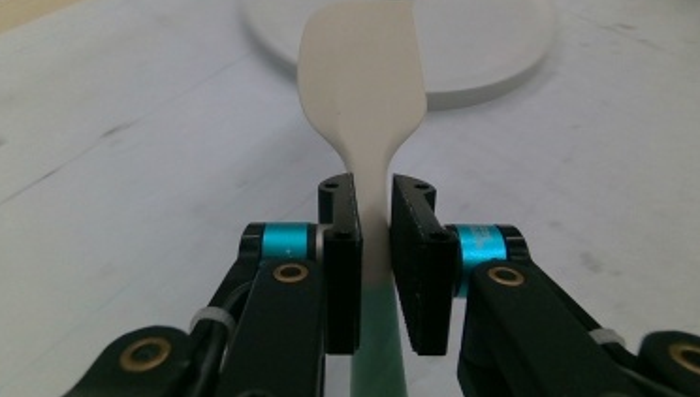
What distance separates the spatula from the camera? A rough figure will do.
about 12 cm
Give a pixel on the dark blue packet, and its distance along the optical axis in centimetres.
not in view
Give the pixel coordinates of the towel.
not in view
